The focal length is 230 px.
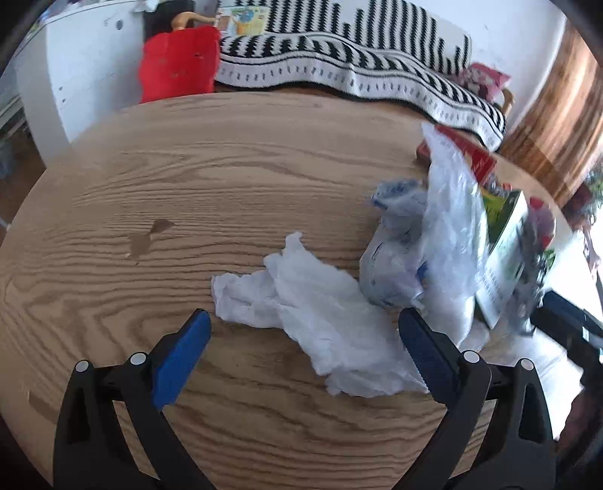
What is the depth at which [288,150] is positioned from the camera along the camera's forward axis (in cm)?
21.6

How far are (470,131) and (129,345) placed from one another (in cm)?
129.0

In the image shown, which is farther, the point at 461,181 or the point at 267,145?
the point at 267,145

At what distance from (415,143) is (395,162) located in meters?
0.09

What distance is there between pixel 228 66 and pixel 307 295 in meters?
0.92

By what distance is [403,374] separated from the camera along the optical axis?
3.66 inches

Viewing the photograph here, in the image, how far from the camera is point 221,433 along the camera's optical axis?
8.3 cm

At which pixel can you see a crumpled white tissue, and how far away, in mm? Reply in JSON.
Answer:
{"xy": [313, 302], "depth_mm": 114}

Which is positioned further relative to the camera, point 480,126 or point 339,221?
point 480,126

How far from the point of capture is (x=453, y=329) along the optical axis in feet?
0.31

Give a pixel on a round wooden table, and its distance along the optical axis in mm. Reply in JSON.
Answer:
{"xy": [189, 211], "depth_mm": 159}

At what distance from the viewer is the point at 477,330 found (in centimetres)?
12.3

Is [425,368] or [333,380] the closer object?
[425,368]

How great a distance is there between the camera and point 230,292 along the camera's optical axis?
122 mm

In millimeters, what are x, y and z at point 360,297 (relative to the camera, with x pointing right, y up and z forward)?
(32, -29, 122)

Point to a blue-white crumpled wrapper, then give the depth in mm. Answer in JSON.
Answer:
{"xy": [392, 271], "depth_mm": 105}

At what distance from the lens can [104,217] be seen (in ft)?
0.47

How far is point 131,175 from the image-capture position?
17.4 cm

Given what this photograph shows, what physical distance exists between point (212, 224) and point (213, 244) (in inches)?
0.66

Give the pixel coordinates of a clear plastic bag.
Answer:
(449, 226)

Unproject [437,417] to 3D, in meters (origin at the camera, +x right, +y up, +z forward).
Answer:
(0.084, -0.108, 0.095)

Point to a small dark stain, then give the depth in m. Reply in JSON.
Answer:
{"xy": [143, 242], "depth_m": 0.138}
